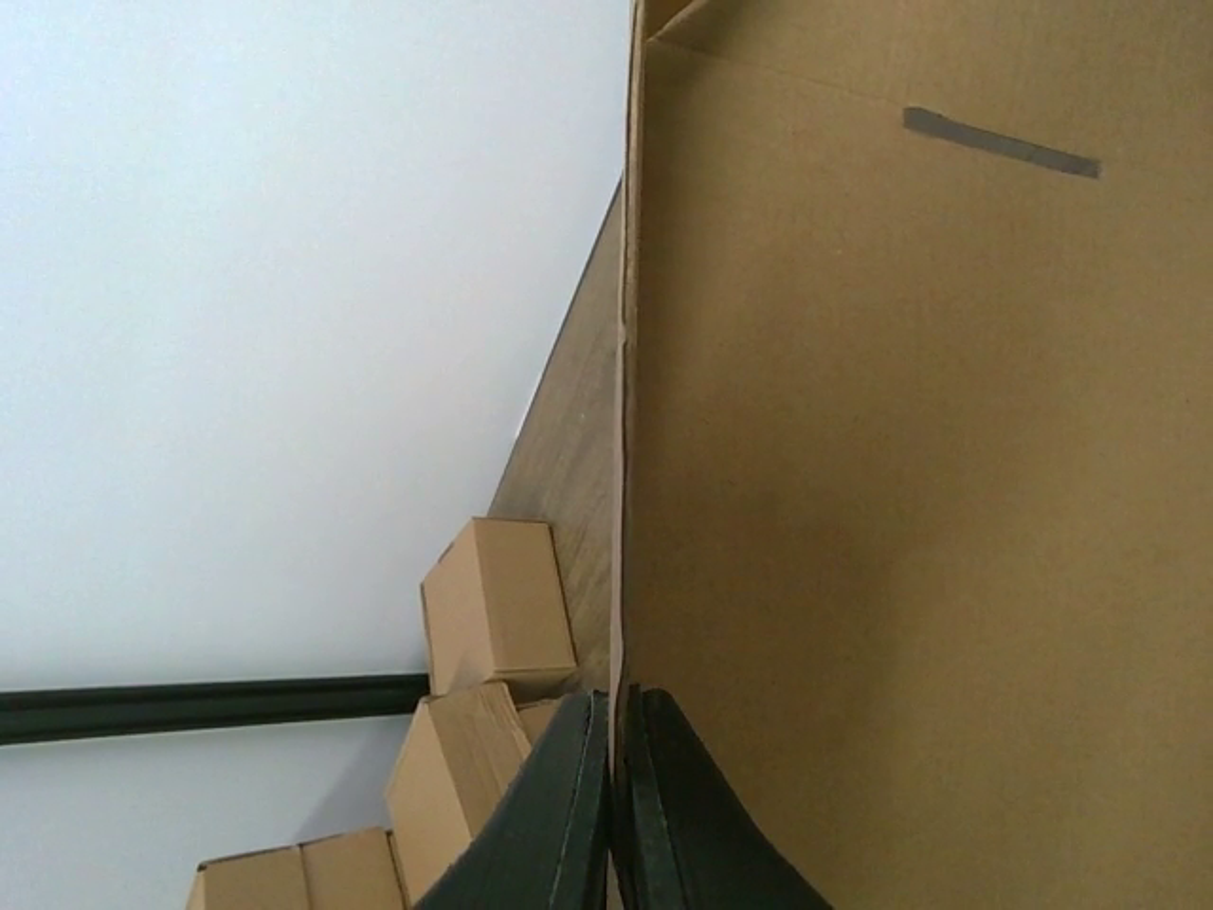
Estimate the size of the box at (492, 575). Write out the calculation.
True size ~ 11.1 cm
Opposite edges: (487, 519), (503, 679)
Size in the image = sqrt((503 - 487)**2 + (679 - 519)**2) = 161 px
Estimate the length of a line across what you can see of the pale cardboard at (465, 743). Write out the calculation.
True size ~ 11.9 cm
Opposite edges: (396, 854), (504, 682)
Size in the image = sqrt((504 - 396)**2 + (854 - 682)**2) = 203 px
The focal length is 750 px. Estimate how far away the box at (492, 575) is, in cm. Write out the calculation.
Distance = focal length * true size / size in the image = 750 * 11.1 / 161 = 51.7 cm
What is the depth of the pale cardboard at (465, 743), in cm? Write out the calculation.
Distance = focal length * true size / size in the image = 750 * 11.9 / 203 = 44.0 cm
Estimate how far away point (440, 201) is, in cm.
50.7
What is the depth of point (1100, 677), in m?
0.184
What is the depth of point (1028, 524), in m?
0.177
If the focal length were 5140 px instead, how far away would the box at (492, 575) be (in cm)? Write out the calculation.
Distance = focal length * true size / size in the image = 5140 * 11.1 / 161 = 354.4 cm
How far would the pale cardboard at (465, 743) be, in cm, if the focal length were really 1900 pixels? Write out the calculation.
Distance = focal length * true size / size in the image = 1900 * 11.9 / 203 = 111.4 cm
